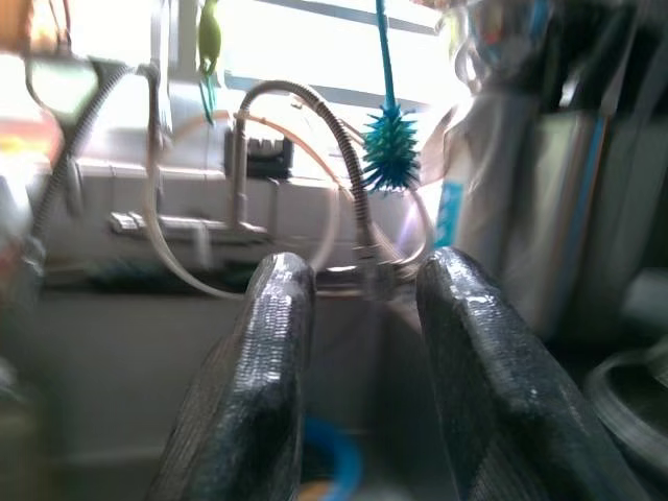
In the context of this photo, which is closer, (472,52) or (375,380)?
(472,52)

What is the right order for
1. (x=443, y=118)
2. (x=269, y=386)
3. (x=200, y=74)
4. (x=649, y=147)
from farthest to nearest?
(x=443, y=118), (x=200, y=74), (x=649, y=147), (x=269, y=386)

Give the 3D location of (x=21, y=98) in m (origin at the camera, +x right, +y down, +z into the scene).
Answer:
(-0.358, -0.166, 0.460)

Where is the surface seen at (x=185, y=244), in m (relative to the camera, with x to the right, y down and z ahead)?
(-0.180, -0.002, 0.482)

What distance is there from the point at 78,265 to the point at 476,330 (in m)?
0.531

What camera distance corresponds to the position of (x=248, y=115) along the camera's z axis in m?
0.477

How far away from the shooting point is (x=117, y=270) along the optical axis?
1.521 feet

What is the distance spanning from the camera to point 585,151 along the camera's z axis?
1.268ft

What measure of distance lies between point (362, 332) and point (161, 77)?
39.3cm

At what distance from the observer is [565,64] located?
0.430m

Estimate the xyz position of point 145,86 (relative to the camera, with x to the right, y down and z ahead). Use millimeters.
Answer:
(-202, -168, 429)

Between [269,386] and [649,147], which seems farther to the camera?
[649,147]

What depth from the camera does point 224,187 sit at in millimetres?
526

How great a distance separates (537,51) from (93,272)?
0.548 m

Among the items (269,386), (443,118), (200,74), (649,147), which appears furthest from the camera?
(443,118)

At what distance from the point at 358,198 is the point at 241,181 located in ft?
0.586

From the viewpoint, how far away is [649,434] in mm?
275

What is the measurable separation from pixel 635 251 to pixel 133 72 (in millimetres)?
518

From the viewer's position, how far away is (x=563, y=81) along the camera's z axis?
433mm

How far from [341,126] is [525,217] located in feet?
0.713

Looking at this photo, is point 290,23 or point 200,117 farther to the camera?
point 290,23

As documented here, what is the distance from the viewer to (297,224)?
0.544m

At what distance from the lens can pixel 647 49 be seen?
40.6 centimetres
